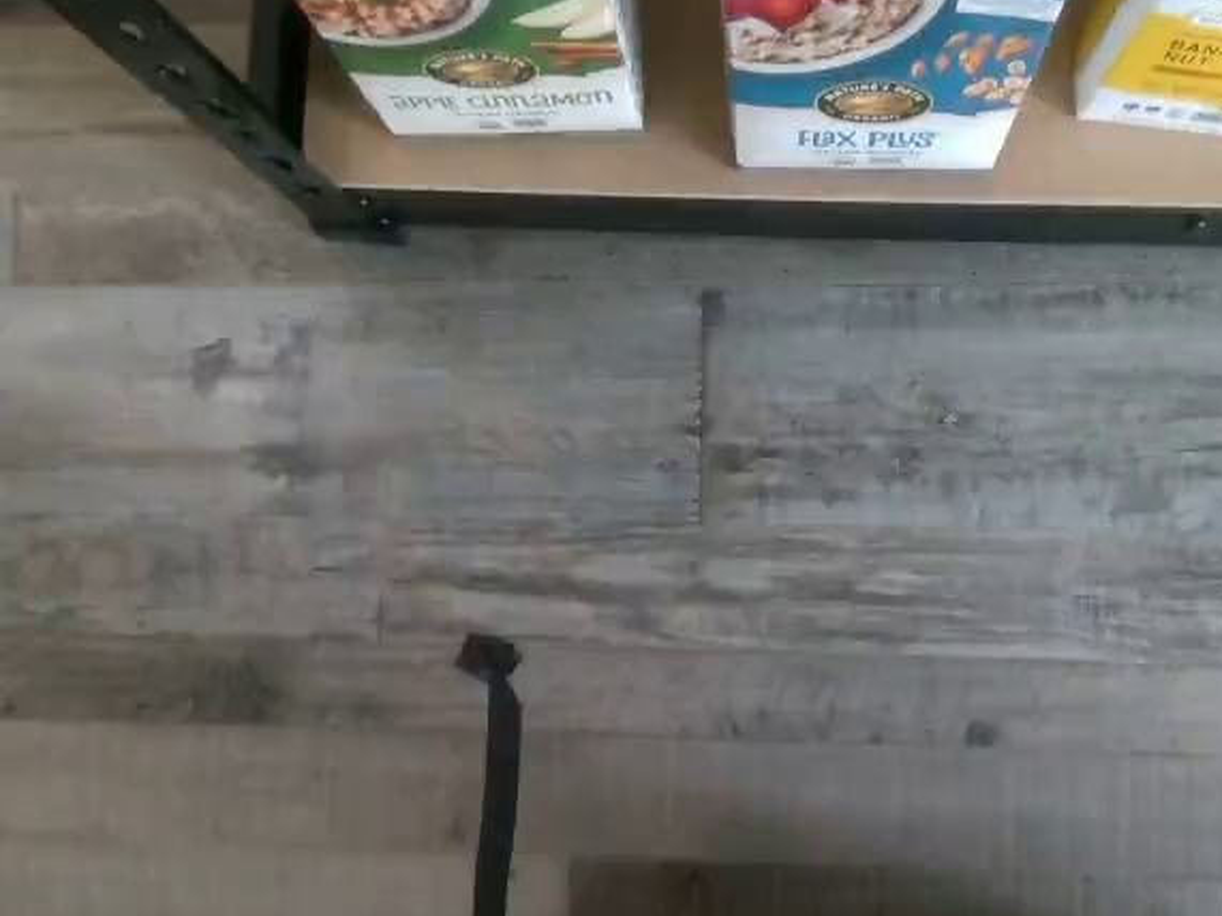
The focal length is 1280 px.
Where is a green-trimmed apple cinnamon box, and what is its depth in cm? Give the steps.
Position in the image: (450, 54)
Edges: (337, 56), (638, 56)
Size in the image = 638 − 337 = 301 px
Actual size ≈ 12.9 cm
Distance = focal length × actual size / size in the image = 1280 × 12.9 / 301 = 54.9 cm
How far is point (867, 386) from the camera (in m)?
0.711
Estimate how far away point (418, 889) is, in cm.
71.6
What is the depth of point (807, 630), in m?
0.707
